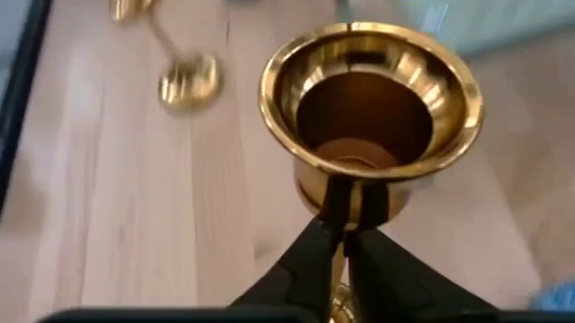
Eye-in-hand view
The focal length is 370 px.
the spot at (44, 7) depth (from camera) (m)	0.503
far object the spot at (177, 268) vs the spot at (31, 57)	spot at (31, 57)
nearest to cam (the spot at (335, 155)|the spot at (458, 193))	spot at (335, 155)
farther from camera (the spot at (388, 159) vs the spot at (553, 207))	spot at (553, 207)
